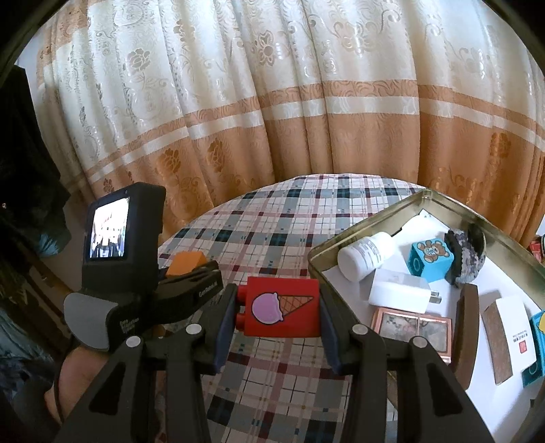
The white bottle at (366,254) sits 17.6 cm from the camera.
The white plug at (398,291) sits 13.9 cm from the camera.
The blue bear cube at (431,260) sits 15.2 cm from the camera.
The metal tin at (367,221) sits 19.9 cm from the camera.
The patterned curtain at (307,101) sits 34.3 cm from the camera.
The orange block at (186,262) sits 22.3 cm from the camera.
